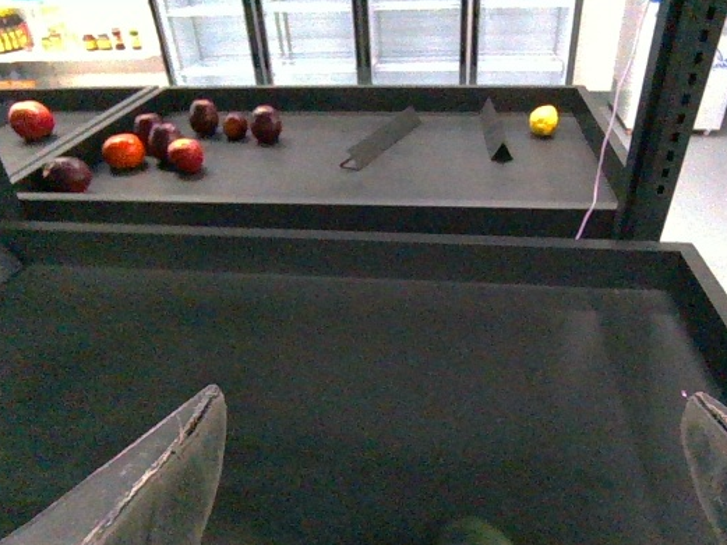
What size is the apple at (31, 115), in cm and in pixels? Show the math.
True size ≈ 9.6 cm
Edges: (31, 101), (31, 140)
Size in the image = 140 - 101 = 39 px
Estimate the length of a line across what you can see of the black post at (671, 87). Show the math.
True size ≈ 7.3 cm
Edges: (645, 80), (701, 96)
Size in the image = sqrt((701 - 645)^2 + (96 - 80)^2) = 58 px
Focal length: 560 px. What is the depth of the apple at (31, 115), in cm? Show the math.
Distance = focal length * true size / size in the image = 560 * 9.6 / 39 = 137.8 cm
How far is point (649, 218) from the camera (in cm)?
82.3
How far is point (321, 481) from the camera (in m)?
0.562
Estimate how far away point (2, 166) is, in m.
0.942
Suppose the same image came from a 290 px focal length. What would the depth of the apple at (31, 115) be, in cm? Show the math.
Distance = focal length * true size / size in the image = 290 * 9.6 / 39 = 71.4 cm
